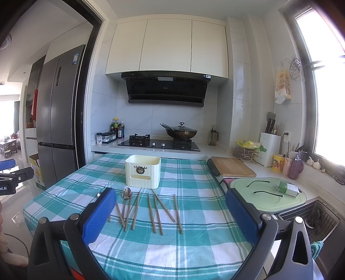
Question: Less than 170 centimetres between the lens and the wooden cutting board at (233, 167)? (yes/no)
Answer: Yes.

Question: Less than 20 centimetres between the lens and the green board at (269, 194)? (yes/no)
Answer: No.

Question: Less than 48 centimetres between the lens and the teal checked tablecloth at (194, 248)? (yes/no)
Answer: Yes.

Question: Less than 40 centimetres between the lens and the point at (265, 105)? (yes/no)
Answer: No.

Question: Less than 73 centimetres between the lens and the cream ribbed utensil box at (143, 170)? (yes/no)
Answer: Yes.

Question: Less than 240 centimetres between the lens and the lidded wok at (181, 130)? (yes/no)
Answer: Yes.

